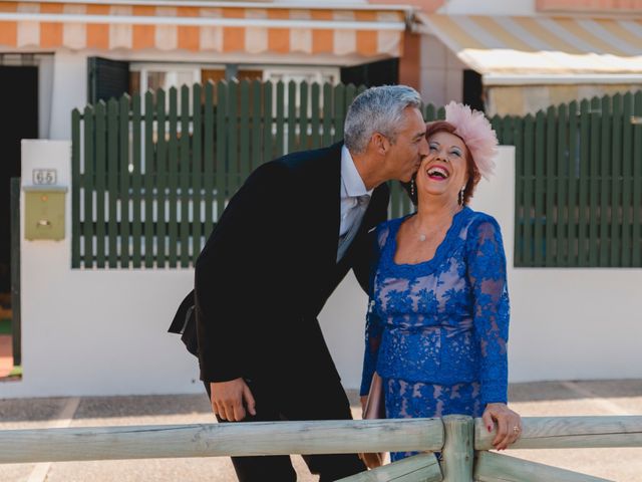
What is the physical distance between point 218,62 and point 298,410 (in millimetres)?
8875

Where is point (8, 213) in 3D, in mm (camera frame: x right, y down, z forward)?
(-4435, -392, 14781)

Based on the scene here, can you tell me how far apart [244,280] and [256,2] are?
8462mm

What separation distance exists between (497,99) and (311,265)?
6.90 metres

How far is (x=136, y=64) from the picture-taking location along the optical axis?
40.2 feet

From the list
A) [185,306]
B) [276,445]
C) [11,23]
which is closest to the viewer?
[276,445]

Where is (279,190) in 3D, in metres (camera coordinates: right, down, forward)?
(-0.15, -0.18, 3.76)

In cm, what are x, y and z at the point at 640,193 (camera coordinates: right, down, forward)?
(273, -41, 891)

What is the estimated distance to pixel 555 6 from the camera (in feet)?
41.5

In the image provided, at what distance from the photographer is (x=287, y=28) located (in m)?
11.4

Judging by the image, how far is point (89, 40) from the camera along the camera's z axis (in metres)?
11.2

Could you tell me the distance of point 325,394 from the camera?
158 inches

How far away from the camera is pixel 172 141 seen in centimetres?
823

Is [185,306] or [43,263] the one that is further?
[43,263]

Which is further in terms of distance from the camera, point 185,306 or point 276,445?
point 185,306

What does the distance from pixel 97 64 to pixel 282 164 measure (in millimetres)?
8335

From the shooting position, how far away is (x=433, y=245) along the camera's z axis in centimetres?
369

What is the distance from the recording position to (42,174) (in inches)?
314

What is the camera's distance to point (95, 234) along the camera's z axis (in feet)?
26.8

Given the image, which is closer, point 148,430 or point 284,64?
point 148,430

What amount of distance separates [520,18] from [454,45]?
5.64ft

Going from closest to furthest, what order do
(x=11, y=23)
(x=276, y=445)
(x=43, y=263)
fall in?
(x=276, y=445)
(x=43, y=263)
(x=11, y=23)

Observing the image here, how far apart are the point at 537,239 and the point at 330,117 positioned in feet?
6.62
